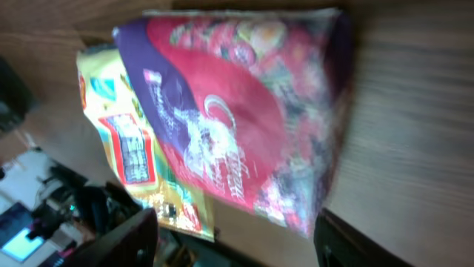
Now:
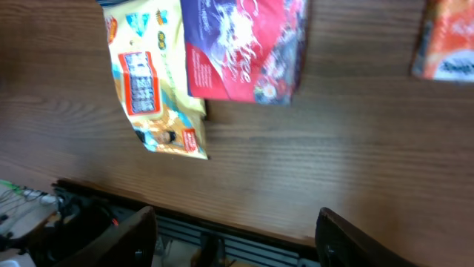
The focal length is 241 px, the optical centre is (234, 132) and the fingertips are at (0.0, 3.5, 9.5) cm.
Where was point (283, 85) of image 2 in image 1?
[294, 216]
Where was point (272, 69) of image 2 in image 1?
[276, 196]
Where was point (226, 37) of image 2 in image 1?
[198, 146]
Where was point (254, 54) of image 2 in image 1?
[246, 170]
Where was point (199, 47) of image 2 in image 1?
[171, 142]
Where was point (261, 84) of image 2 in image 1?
[262, 204]
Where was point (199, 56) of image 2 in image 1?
[174, 152]
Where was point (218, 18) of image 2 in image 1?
[182, 122]
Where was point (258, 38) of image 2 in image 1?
[247, 154]
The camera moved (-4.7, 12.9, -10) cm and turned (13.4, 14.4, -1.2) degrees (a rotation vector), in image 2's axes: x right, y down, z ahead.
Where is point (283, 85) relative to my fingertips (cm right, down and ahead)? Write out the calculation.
Match in image 1: (294, 216)
Lens distortion: small
Without the rotation = (294, 216) rotated by (-13.4, -14.4, 1.2) degrees = (233, 283)
Shift in y = 283 − 85 = 198 px
Pixels from centre = 283 − 132 = 151 px
Depth = (focal length × move down − pixels from centre × move ahead) / shift = (241 × 12.9 − 151 × (-10)) / 198 = (3108.9 − (-1510)) / 198 = 4618.9 / 198 = 23.3 cm
Right of the camera = (x − centre x) × depth / focal length = (283 − 234) × 23.3 / 241 = 4.7 cm
Down from the camera = (y − centre y) × depth / focal length = (85 − 132) × 23.3 / 241 = -4.5 cm
Offset = (right, down, depth) − fingertips = (4.7, -4.5, 23.3) − (0.0, 3.5, 9.5) = (4.7, -8.0, 13.8) cm
Is that point where the fingertips would close? no
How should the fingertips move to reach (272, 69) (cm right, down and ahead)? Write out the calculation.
Match in image 1: (276, 196)
Lens distortion: small
Without the rotation = (276, 196) rotated by (-13.4, -14.4, 1.2) degrees = (214, 261)
Shift in y = 261 − 69 = 192 px
Pixels from centre = 261 − 132 = 129 px
Depth = (focal length × move down − pixels from centre × move ahead) / shift = (241 × 12.9 − 129 × (-10)) / 192 = (3108.9 − (-1290)) / 192 = 4398.9 / 192 = 22.9 cm
Right of the camera = (x − centre x) × depth / focal length = (272 − 234) × 22.9 / 241 = 3.6 cm
Down from the camera = (y − centre y) × depth / focal length = (69 − 132) × 22.9 / 241 = -6.0 cm
Offset = (right, down, depth) − fingertips = (3.6, -6.0, 22.9) − (0.0, 3.5, 9.5) = (3.6, -9.5, 13.4) cm
Is that point where the fingertips would close? no
